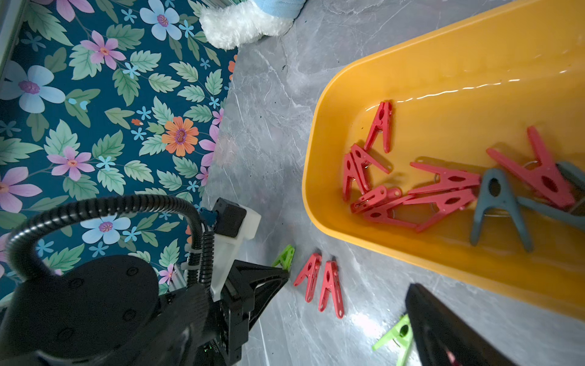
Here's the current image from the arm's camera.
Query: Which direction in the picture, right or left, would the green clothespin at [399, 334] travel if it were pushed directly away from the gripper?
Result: Right
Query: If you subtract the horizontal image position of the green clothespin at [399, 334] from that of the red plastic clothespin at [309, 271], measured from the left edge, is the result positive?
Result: No
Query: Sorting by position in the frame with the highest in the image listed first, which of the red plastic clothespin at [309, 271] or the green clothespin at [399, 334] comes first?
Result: The red plastic clothespin
